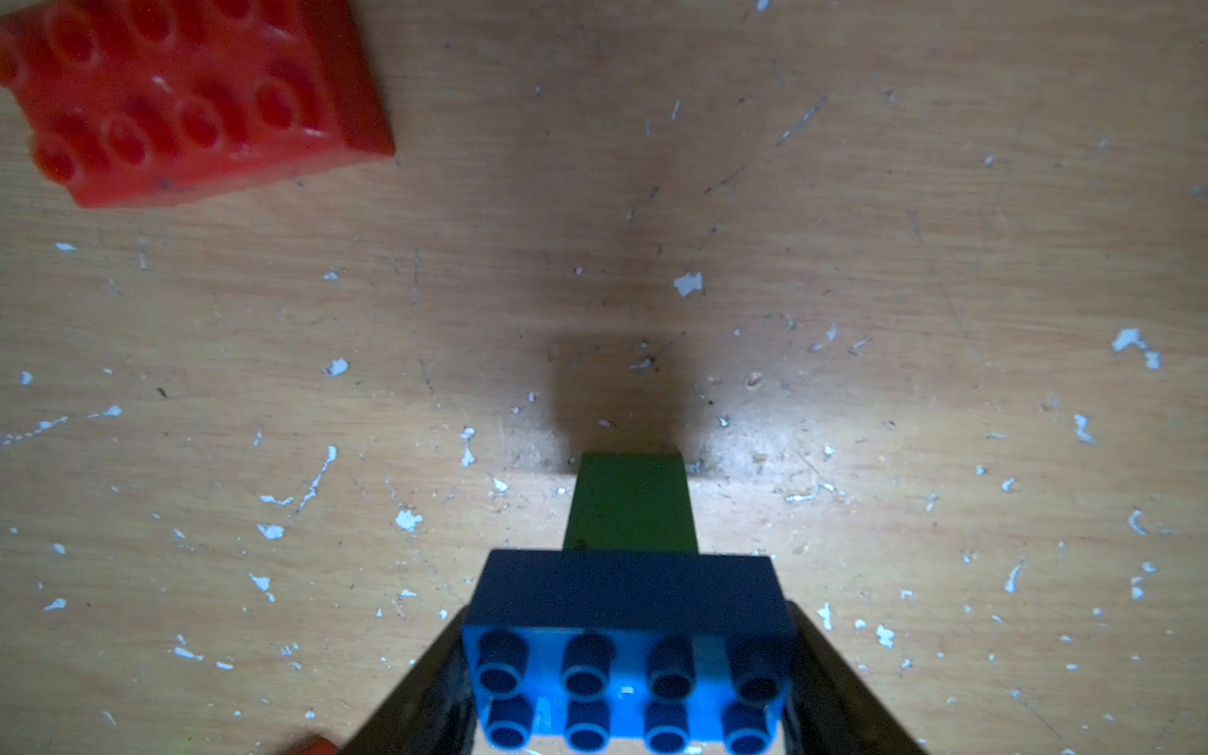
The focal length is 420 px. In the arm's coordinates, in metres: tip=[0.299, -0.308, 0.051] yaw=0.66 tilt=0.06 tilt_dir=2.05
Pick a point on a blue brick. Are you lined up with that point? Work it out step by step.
Blue brick: at (618, 646)
Where the gripper would land: (618, 622)
Gap right in the picture ~ -0.001 m
Gap up in the picture ~ 0.011 m (measured parallel to the ground, though from here the point appears below the landing spot)
Picture right, in the arm's axes = (cos(yaw), sin(yaw)) = (cos(0.66), sin(0.66)) = (0.790, 0.613)
Picture up, in the arm's axes = (-sin(yaw), cos(yaw)) = (-0.613, 0.790)
Move = gap right * picture right + gap up * picture up = -0.001 * (0.790, 0.613) + 0.011 * (-0.613, 0.790) = (-0.008, 0.008) m
New position = tip + move = (0.299, -0.308) + (-0.008, 0.008) = (0.291, -0.300) m
Distance to move = sqrt((-0.008)**2 + 0.008**2) = 0.011 m
Lined up (within 0.02 m)? 0.011 < 0.02, so yes
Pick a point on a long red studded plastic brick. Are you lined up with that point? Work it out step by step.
Long red studded plastic brick: at (182, 100)
Where the gripper would land: (618, 622)
Gap right in the picture ~ -0.083 m
Gap up in the picture ~ 0.100 m
Picture right, in the arm's axes = (cos(yaw), sin(yaw)) = (cos(0.66), sin(0.66)) = (0.790, 0.613)
Picture up, in the arm's axes = (-sin(yaw), cos(yaw)) = (-0.613, 0.790)
Move = gap right * picture right + gap up * picture up = -0.083 * (0.790, 0.613) + 0.100 * (-0.613, 0.790) = (-0.127, 0.028) m
New position = tip + move = (0.299, -0.308) + (-0.127, 0.028) = (0.172, -0.280) m
Distance to move = sqrt((-0.127)**2 + 0.028**2) = 0.130 m
Lined up (within 0.02 m)? 0.130 >= 0.02, so no
